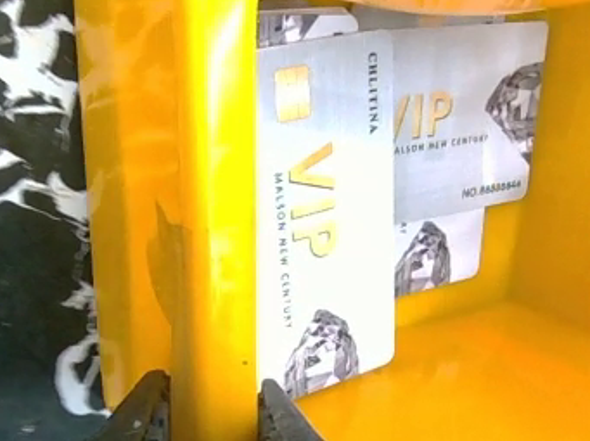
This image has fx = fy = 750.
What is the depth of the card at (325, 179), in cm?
17.9
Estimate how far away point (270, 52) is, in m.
0.153
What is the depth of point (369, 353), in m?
0.193
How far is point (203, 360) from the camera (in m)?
0.113
